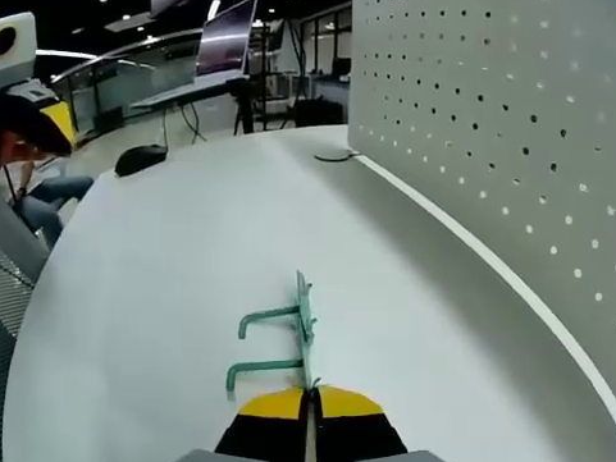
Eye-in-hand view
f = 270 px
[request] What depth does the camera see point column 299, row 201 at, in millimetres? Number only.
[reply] 273
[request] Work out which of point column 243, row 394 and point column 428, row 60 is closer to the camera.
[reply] point column 243, row 394
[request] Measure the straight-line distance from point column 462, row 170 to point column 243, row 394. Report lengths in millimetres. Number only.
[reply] 235
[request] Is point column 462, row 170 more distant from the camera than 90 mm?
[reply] yes
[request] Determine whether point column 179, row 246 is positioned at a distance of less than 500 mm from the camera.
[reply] yes
